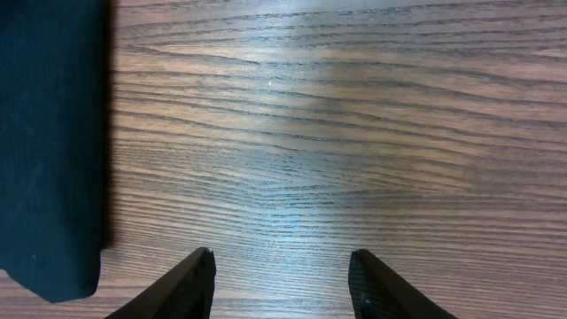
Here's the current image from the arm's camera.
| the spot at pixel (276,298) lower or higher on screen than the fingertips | Lower. |
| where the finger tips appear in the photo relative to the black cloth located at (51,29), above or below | Below. |
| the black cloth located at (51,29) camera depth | 133 mm. |
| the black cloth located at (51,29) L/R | Left. |
